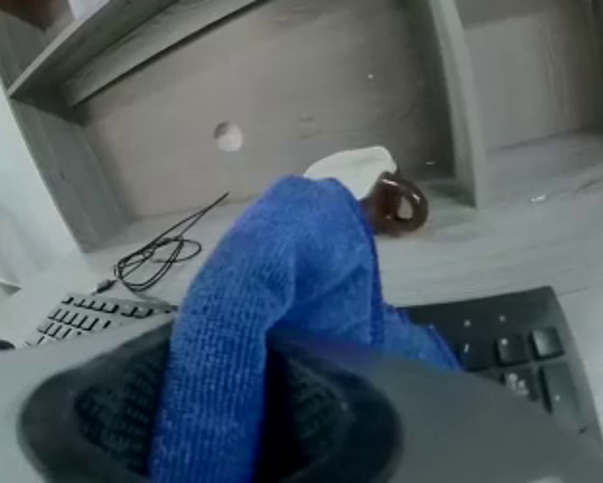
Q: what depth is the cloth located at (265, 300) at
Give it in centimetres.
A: That's 8.4 cm.
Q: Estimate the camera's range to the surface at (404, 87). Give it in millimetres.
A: The depth is 346 mm.
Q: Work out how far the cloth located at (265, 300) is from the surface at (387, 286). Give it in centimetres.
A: Straight line: 17.7 cm.
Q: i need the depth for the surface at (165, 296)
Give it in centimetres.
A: Approximately 29.9 cm.
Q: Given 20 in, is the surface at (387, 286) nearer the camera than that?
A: Yes.
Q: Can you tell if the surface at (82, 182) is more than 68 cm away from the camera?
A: No.
